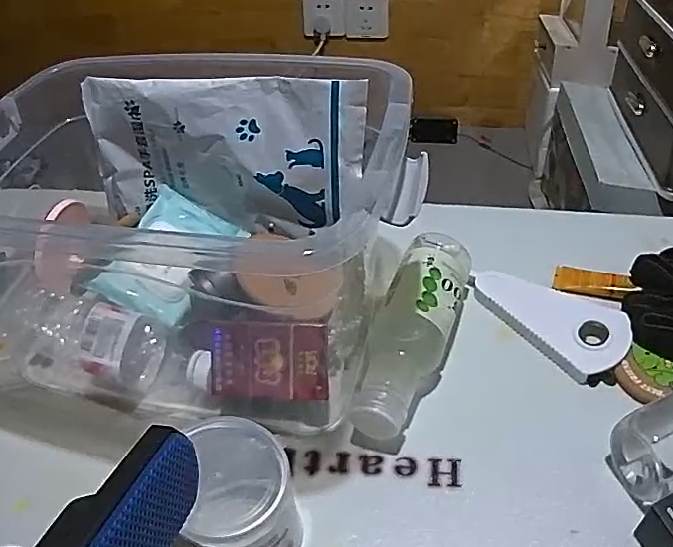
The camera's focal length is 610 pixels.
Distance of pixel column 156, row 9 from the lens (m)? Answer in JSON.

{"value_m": 1.192}

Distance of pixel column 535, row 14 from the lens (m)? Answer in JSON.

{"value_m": 1.076}

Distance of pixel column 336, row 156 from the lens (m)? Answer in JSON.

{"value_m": 0.538}

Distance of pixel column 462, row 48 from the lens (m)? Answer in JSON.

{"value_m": 1.150}

